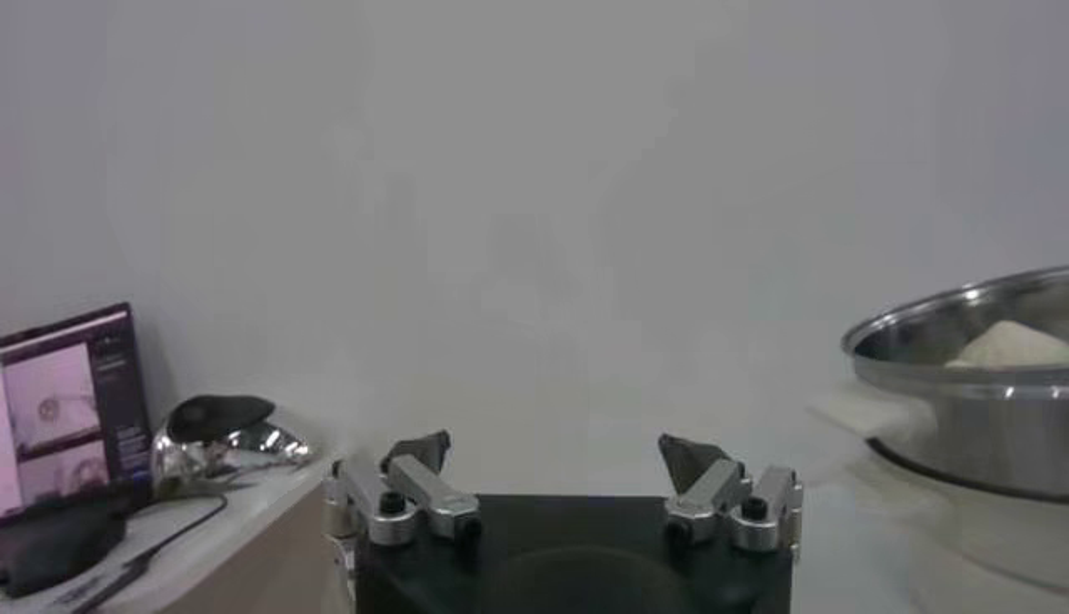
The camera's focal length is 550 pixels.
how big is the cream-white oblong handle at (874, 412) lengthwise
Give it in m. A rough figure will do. Roughly 0.08 m.
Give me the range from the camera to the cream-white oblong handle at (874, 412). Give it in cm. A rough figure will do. 35 cm from the camera.
